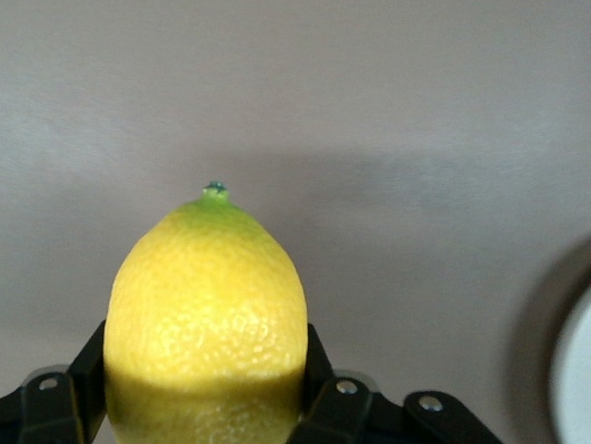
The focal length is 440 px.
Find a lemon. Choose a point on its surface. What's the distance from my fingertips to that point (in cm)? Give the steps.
Where the fingertips would meet: pixel (207, 355), depth ≈ 16.4 cm
Lemon: pixel (205, 332), depth ≈ 11.7 cm
Forward = object depth − fingertip depth = 11.7 − 16.4 = -4.7 cm
Right of the fingertips ≈ 0.2 cm
Down from the fingertips ≈ -2.4 cm
Total distance = √(forward² + right² + down²) = √((-4.7)² + 0.2² + (-2.4)²) = 5.3 cm
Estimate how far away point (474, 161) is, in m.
0.265
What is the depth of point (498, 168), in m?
0.267
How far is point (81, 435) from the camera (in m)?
0.087
